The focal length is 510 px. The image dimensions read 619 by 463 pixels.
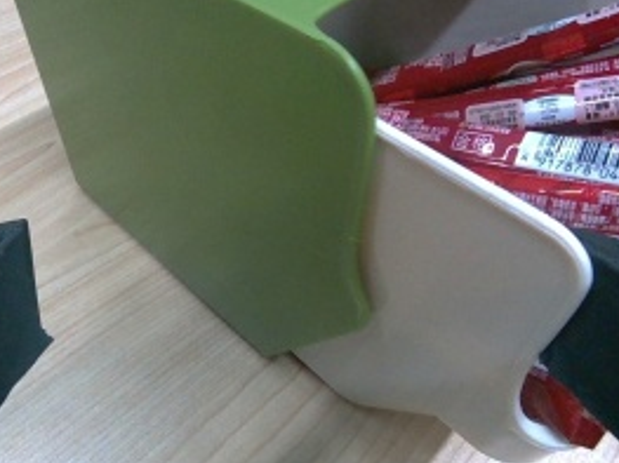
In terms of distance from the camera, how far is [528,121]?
0.494ft

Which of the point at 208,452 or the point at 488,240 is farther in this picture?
the point at 208,452

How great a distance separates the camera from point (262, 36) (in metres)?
0.091

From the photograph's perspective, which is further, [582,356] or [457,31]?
[457,31]

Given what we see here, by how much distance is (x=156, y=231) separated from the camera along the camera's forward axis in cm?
18.4

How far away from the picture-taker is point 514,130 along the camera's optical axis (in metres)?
0.149

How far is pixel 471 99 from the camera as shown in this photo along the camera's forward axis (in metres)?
0.157

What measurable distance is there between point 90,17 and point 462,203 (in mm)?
107

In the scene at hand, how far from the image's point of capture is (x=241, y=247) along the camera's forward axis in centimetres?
14.4

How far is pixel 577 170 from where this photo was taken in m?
0.130

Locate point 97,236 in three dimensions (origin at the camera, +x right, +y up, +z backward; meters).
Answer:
(-0.091, -0.002, -0.209)

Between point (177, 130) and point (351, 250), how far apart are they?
0.186ft

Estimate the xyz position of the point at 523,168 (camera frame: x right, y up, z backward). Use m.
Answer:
(0.054, 0.016, -0.140)

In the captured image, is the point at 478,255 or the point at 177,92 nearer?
the point at 478,255

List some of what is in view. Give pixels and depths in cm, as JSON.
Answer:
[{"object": "green sleeve", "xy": [208, 142], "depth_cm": 12.4}, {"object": "red packets", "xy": [587, 156], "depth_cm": 13.4}, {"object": "white drawer", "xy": [469, 297], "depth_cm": 9.1}]

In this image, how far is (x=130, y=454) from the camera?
0.525 feet

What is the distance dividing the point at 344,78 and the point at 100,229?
161mm

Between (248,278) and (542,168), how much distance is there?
0.273 ft
